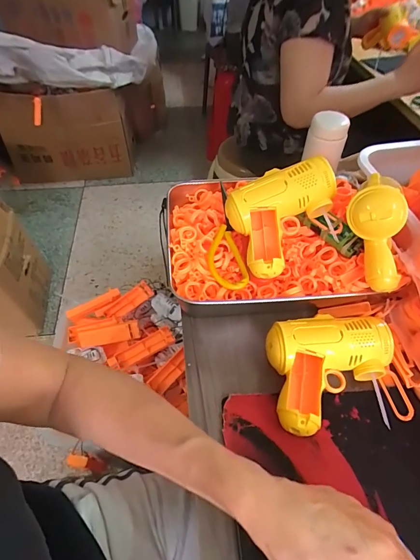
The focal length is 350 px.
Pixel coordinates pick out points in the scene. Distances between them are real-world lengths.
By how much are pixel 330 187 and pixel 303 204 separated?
0.037m

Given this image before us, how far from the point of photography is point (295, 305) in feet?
1.492

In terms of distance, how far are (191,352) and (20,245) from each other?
3.213 feet

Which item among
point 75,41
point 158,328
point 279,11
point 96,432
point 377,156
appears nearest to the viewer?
point 96,432

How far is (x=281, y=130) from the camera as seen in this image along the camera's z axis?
94.4 cm

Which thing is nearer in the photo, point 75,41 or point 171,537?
point 171,537

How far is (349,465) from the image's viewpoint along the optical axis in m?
0.339

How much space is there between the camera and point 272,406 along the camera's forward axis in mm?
374

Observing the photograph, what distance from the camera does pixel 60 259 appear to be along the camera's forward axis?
147.5 centimetres

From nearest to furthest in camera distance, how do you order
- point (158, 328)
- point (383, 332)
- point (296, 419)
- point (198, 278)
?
point (296, 419) → point (383, 332) → point (198, 278) → point (158, 328)

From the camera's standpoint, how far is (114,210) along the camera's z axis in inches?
64.25

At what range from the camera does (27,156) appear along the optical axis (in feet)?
5.526

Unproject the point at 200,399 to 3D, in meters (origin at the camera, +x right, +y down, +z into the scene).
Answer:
(-0.010, 0.131, 0.381)

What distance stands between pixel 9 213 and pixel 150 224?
599 millimetres

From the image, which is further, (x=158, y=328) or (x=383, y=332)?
(x=158, y=328)

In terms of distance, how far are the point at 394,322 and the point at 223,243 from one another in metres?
0.236

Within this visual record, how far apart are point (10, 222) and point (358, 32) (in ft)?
3.953

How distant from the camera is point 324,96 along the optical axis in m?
0.808

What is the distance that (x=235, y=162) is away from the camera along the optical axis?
1116 mm

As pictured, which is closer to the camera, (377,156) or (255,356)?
(255,356)

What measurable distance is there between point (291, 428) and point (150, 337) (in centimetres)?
35.6

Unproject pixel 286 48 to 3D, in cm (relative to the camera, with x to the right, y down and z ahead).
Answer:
(16.9, -51.3, 76.4)

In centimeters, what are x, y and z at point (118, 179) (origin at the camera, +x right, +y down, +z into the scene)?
(-47.8, -52.6, 180.6)
